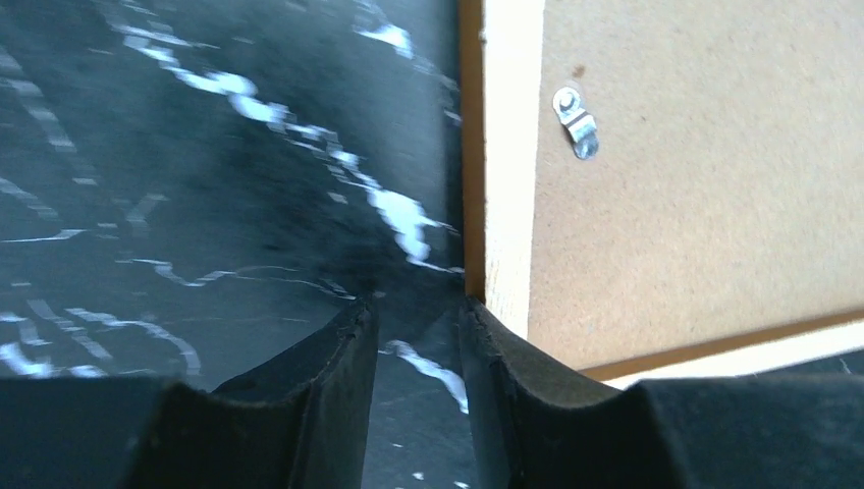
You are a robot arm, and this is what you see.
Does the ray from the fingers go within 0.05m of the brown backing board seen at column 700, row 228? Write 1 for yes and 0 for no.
0

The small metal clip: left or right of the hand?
Easy: right.

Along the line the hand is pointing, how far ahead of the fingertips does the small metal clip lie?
Roughly 0.035m.

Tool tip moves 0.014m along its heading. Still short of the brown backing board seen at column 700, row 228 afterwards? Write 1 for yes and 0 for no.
1

